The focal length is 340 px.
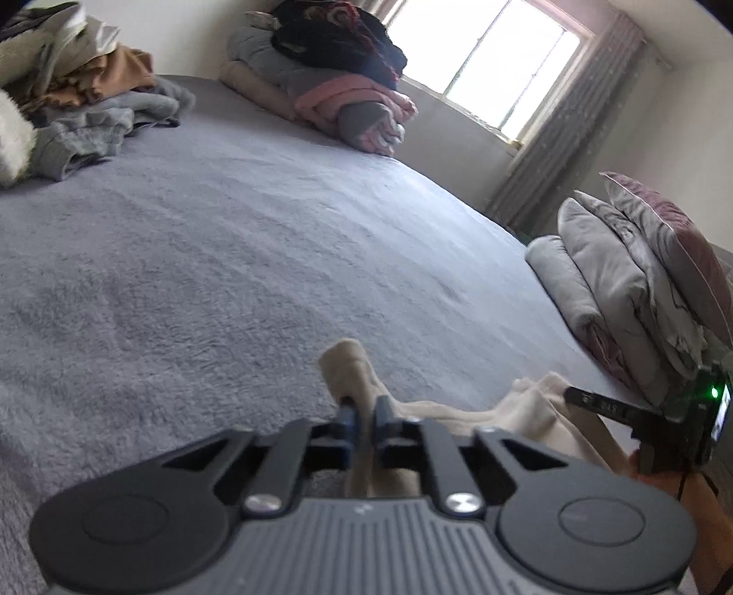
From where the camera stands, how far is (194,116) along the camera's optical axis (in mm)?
539

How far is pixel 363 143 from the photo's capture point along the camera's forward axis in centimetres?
105.5

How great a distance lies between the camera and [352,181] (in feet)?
2.187

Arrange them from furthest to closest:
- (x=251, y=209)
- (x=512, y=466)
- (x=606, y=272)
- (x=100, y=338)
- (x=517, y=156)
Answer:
(x=517, y=156)
(x=606, y=272)
(x=251, y=209)
(x=100, y=338)
(x=512, y=466)

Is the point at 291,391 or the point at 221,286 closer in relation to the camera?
the point at 291,391

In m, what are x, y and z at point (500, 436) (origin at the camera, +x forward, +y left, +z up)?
(0.088, -0.039, -0.033)

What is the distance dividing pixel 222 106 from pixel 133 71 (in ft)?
1.652

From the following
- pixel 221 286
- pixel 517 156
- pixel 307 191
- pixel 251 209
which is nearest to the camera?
pixel 221 286

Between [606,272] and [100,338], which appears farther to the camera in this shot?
[606,272]

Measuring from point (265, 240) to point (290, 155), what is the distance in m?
0.393

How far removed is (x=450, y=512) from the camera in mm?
57

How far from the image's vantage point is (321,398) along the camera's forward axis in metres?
0.205

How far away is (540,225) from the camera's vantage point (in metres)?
2.158

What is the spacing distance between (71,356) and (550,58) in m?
3.069

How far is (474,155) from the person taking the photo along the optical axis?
2.142 meters

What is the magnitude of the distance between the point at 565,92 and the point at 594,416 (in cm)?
243.5

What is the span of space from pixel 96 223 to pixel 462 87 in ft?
8.747

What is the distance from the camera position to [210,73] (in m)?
1.177

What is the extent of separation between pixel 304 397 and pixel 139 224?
7.76 inches

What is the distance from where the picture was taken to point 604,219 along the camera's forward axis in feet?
2.714

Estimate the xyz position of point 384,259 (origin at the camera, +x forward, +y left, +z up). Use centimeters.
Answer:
(42.2, -2.6, 7.8)

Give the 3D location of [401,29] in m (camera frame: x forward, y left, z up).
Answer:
(1.864, -0.289, 2.192)

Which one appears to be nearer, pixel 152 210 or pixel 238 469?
pixel 238 469
